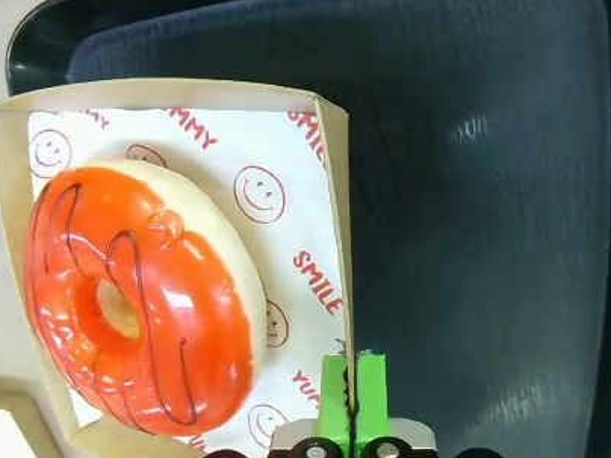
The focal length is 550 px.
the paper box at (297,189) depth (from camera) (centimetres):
15
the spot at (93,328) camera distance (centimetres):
16
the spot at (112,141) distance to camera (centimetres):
16
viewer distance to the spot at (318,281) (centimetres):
16
